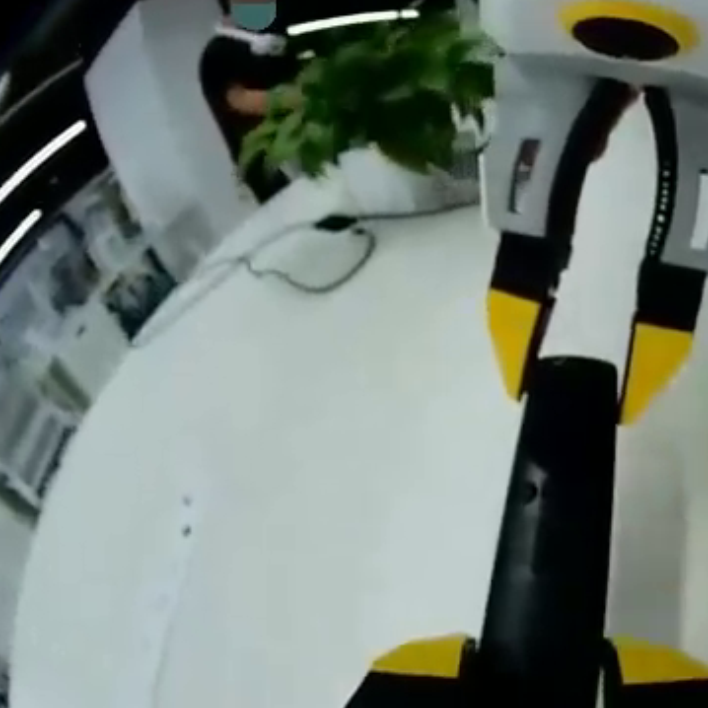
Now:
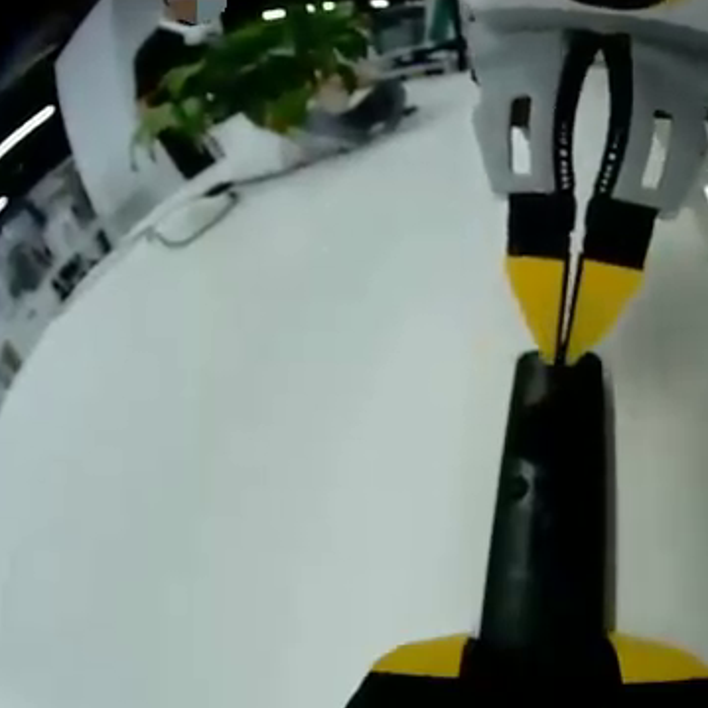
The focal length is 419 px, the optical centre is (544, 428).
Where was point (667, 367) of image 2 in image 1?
out of view
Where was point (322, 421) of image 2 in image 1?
[676, 547]
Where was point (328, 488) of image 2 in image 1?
[704, 604]
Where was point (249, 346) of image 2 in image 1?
hidden
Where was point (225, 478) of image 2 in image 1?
hidden
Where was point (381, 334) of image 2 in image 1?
[693, 460]
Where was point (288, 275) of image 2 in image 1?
hidden
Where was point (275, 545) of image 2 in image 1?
hidden
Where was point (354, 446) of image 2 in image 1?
out of view
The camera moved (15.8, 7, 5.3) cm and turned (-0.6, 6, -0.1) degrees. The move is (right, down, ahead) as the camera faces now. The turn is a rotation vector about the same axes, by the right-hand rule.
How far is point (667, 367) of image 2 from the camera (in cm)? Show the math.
Match in image 1: out of view, so can't triangulate
Depth by eye ≈ 19.2 cm
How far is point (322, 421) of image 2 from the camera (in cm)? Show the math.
Match in image 1: (676, 547)
Lens distortion: too large to triangulate
Depth by eye ≈ 18.1 cm
